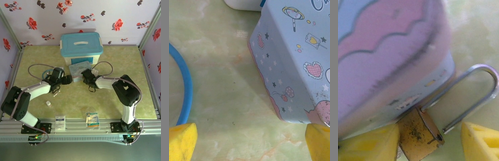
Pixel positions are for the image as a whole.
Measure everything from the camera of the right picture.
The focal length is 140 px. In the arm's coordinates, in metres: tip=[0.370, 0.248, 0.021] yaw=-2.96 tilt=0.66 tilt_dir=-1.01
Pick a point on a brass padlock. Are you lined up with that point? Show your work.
Brass padlock: at (419, 134)
Going straight down, the gripper lands at: (430, 129)
Gap right in the image ≈ -0.006 m
Gap up in the image ≈ -0.002 m
Image right, in the arm's axes = (cos(yaw), sin(yaw)) = (cos(-2.96), sin(-2.96)) = (-0.984, -0.181)
Image up, in the arm's axes = (-sin(yaw), cos(yaw)) = (0.181, -0.984)
Move = gap right * image right + gap up * image up = -0.006 * (-0.984, -0.181) + (-0.002) * (0.181, -0.984) = (0.006, 0.003) m
Target = tip + move = (0.370, 0.248) + (0.006, 0.003) = (0.376, 0.251) m
Length of the move = sqrt(0.006^2 + 0.003^2) = 0.007 m
Lined up (within 0.02 m)? 0.007 < 0.02, so yes
